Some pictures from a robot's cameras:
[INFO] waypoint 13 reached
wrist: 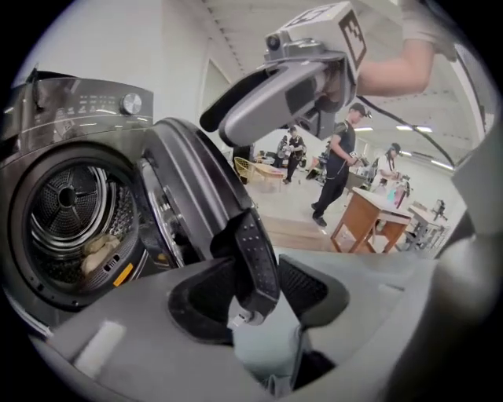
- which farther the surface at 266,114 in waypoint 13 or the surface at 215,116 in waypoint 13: The surface at 215,116 in waypoint 13.
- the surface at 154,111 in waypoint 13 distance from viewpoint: 77.7 centimetres.
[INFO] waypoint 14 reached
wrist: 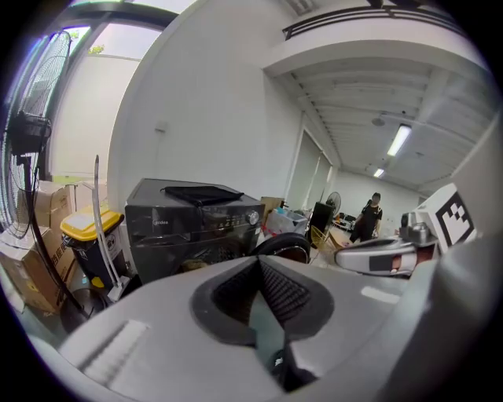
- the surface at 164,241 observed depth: 31.4 centimetres.
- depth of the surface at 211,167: 106.5 centimetres.
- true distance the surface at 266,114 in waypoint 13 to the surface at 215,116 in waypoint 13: 7.3 centimetres.
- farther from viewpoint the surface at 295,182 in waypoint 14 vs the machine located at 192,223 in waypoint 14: The surface at 295,182 in waypoint 14.
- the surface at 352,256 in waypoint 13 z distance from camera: 72.9 centimetres.
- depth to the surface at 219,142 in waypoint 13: 284.8 centimetres.
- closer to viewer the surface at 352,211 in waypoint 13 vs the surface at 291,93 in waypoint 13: The surface at 291,93 in waypoint 13.
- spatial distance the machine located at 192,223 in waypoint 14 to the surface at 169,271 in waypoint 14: 21.5 centimetres.
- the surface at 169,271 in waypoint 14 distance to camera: 34.7 centimetres.
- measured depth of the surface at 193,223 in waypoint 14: 36.6 centimetres.
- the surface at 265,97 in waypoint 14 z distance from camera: 116.9 centimetres.
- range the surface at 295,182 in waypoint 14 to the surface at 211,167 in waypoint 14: 196.7 centimetres.
